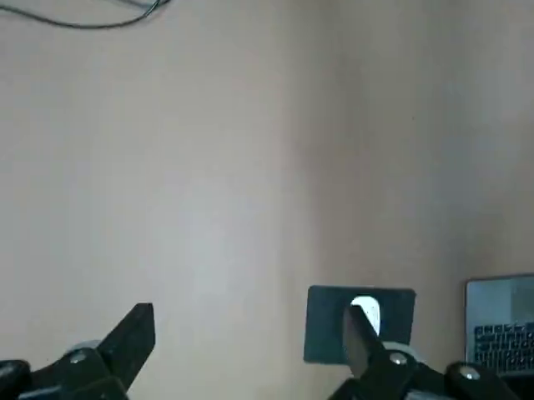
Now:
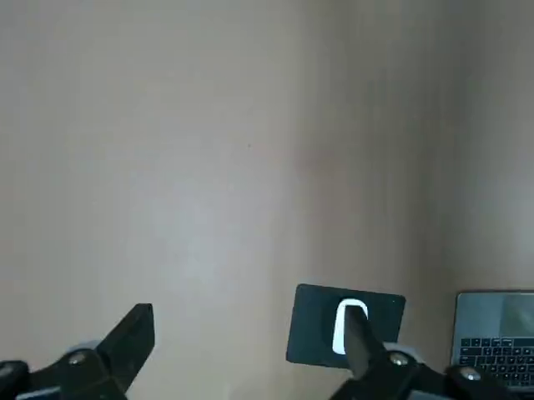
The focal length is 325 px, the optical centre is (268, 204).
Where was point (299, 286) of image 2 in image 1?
[311, 287]
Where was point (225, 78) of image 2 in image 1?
[224, 94]
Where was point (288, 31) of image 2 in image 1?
[280, 44]
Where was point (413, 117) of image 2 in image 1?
[407, 115]
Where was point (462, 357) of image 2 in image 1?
[477, 344]
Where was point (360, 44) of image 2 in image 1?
[349, 51]
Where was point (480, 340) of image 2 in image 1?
[492, 327]
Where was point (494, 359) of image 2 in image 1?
[508, 344]
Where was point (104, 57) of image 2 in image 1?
[108, 84]
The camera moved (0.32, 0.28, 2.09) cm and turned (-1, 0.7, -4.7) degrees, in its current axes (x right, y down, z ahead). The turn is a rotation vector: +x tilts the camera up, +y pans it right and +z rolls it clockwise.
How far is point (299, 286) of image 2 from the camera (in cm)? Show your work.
In image 1: (311, 287)
Lens distortion: small
Corrected for the turn = (311, 287) rotated by (1, -0.7, 4.7) degrees = (300, 284)
Parallax in y = 284 - 286 = -2 px, too small to triangulate
Depth ≈ 60.1 cm
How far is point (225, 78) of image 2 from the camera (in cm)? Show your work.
In image 1: (224, 94)
Lens distortion: small
Corrected for the turn = (224, 94) rotated by (1, -0.7, 4.7) degrees = (229, 84)
Parallax in y = 84 - 78 = 6 px, too small to triangulate
Depth ≈ 54.2 cm
